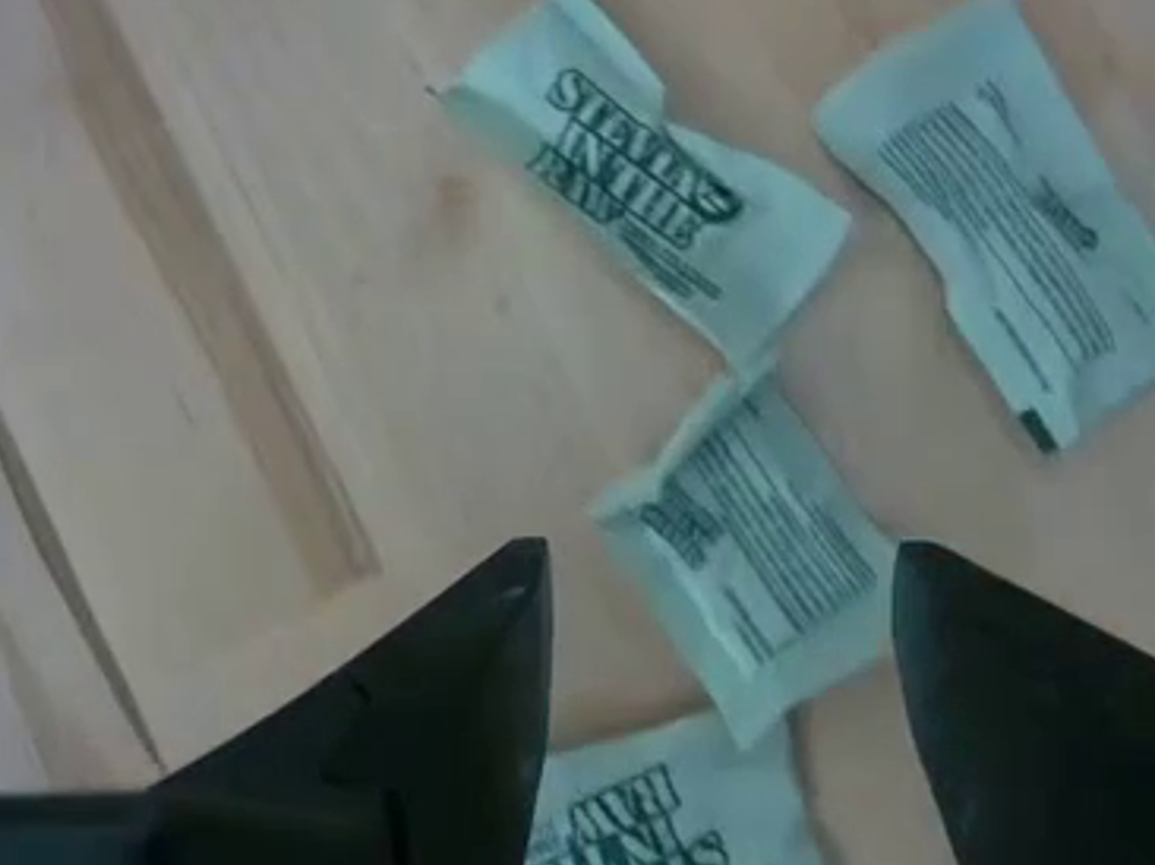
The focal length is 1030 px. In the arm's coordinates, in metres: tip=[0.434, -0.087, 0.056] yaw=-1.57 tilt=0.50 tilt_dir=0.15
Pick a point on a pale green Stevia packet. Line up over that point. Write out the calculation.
Pale green Stevia packet: pixel (746, 541)
Where the gripper would land: (727, 579)
Offset right in the image: about 0.003 m
Offset up in the image: about 0.006 m
Image right, in the arm's axes = (cos(yaw), sin(yaw)) = (cos(-1.57), sin(-1.57)) = (0.001, -1.000)
Image up, in the arm's axes = (-sin(yaw), cos(yaw)) = (1.000, 0.001)
Move = offset right * image right + offset up * image up = 0.003 * (0.001, -1.000) + 0.006 * (1.000, 0.001) = (0.006, -0.003) m
Goal = tip + move = (0.434, -0.087) + (0.006, -0.003) = (0.440, -0.090) m
Distance to move = sqrt(0.006^2 + (-0.003)^2) = 0.007 m
Lined up already (within 0.02 m)? 0.007 < 0.02, so yes
